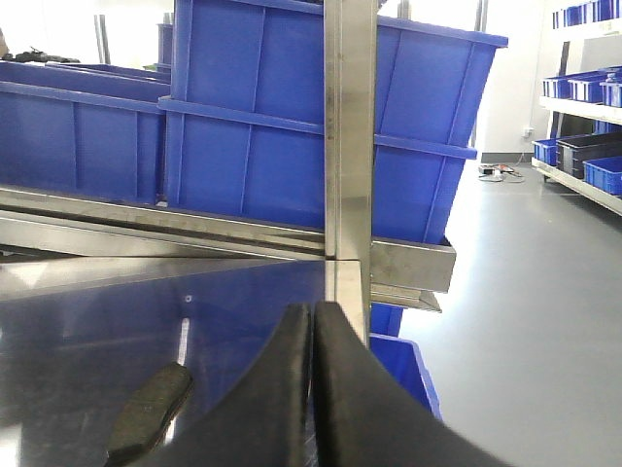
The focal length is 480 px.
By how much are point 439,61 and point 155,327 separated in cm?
49.8

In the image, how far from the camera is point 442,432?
6.7 cm

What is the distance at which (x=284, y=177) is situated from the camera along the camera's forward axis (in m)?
0.726

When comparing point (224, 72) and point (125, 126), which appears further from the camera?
point (125, 126)

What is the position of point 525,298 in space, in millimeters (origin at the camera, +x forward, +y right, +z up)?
(2214, 986, -362)

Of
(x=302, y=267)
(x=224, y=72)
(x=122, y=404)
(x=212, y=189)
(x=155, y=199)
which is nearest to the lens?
(x=122, y=404)

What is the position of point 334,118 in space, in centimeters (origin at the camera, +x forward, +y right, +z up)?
(60.7, 3.2, 12.7)

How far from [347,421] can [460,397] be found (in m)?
1.676

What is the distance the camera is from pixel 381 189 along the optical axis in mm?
721

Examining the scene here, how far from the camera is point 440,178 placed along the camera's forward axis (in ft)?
2.341

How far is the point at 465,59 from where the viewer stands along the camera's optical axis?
660 mm

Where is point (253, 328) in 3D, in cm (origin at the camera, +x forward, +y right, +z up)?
(49.2, -5.8, -11.2)

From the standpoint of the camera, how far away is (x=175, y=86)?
69.2 cm

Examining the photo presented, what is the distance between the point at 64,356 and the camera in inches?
17.51

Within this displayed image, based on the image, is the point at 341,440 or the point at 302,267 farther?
the point at 302,267

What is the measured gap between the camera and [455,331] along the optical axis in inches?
76.80

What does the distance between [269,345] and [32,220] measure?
2.254ft

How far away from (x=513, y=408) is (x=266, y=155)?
4.184ft

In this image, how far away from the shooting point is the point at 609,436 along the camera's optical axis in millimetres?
1405

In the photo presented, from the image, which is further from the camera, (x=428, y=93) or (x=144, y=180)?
(x=144, y=180)

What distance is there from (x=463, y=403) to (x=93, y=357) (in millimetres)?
1378

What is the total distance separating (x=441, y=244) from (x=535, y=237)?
8.083ft

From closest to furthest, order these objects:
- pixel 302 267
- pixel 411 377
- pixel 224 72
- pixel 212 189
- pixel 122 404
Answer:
pixel 122 404, pixel 302 267, pixel 224 72, pixel 212 189, pixel 411 377
